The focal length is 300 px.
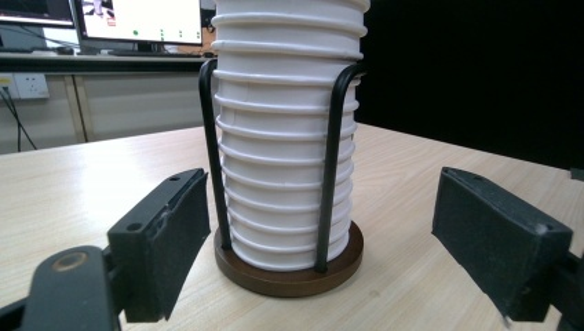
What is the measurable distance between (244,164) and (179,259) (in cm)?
9.2

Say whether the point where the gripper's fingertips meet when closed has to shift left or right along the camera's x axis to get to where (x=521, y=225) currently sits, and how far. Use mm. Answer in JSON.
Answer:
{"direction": "right", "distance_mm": 41}

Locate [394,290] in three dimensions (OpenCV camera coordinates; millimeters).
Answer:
(64, 78, 187)

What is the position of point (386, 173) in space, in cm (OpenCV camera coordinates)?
(11.7, 0.9, 37.3)

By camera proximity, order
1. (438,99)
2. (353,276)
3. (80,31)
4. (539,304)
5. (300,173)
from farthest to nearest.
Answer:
1. (80,31)
2. (438,99)
3. (353,276)
4. (300,173)
5. (539,304)

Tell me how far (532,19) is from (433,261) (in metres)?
0.657

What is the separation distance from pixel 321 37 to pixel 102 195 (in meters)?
0.266

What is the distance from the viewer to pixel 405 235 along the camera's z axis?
245mm

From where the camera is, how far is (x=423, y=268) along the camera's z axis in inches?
8.16

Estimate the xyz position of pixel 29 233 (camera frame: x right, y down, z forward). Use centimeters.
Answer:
(-20.2, 5.2, 22.8)

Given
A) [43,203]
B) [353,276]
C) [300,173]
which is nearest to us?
[300,173]

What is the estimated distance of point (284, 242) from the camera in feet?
0.574

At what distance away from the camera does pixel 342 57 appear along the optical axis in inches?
5.89

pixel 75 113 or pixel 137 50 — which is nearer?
pixel 75 113

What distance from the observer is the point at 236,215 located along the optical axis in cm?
18.3

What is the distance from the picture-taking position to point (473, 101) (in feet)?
2.323

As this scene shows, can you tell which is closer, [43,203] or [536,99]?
[43,203]

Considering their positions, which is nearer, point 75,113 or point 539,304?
point 539,304

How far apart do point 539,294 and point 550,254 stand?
0.40 inches

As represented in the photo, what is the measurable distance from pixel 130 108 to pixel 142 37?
0.454 meters

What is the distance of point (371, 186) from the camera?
331 mm

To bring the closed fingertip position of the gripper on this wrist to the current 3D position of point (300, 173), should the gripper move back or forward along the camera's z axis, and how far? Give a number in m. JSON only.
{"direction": "forward", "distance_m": 0.048}

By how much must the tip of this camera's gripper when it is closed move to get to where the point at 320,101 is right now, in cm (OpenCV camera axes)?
(0.5, -4.0, 3.7)

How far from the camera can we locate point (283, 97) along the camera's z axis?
14.7cm

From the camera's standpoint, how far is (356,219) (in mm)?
265

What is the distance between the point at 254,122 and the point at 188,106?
4.898 ft

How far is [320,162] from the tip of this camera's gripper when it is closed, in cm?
4.8
